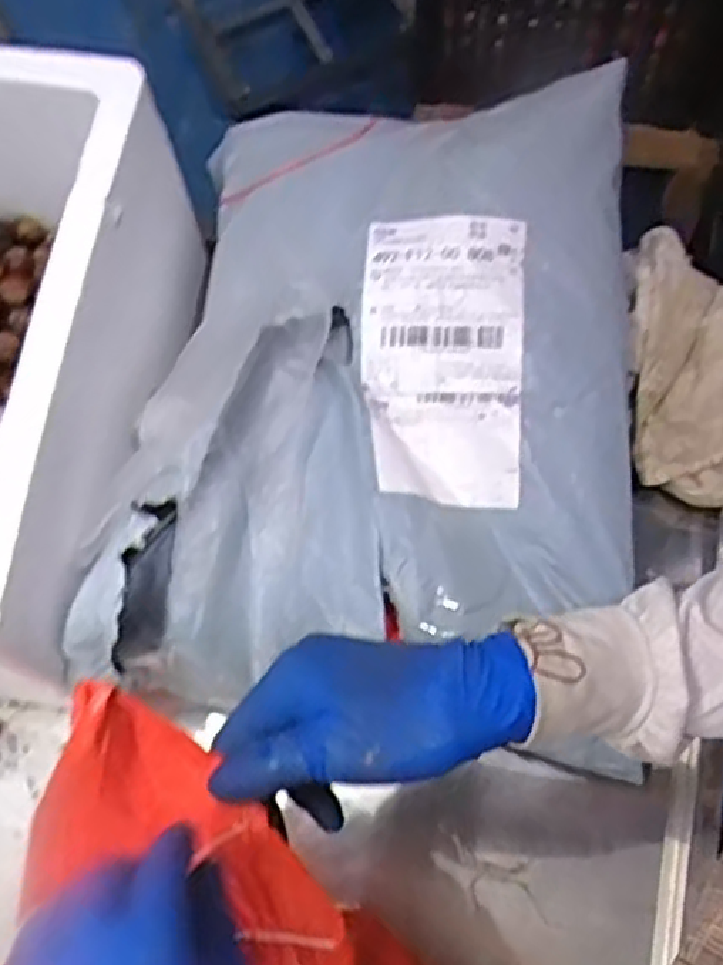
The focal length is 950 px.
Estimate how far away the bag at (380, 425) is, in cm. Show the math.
Edges: (233, 126), (233, 706)
Actual size ≈ 35.5 cm
Apparent size = 706 − 126 = 580 px
Distance from the camera = focal length × actual size ÷ apparent size = 950 × 35.5 ÷ 580 = 58.1 cm
